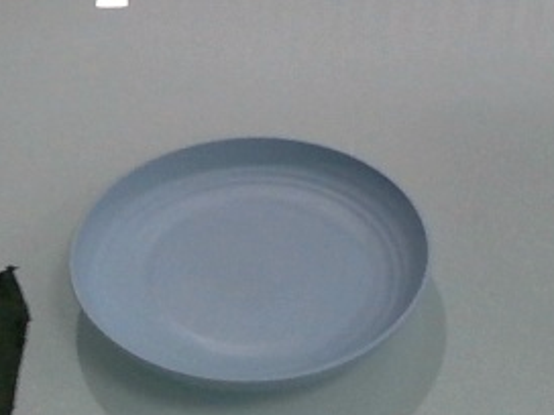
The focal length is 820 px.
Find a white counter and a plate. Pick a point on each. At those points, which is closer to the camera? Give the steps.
White counter: at (524, 102), depth ≈ 62.2 cm
Plate: at (249, 255), depth ≈ 47.2 cm
Compare the depths: 47.2 < 62.2
Closer to the camera: plate
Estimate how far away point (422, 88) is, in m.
0.645
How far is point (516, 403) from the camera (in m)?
0.383
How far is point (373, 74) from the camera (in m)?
0.668
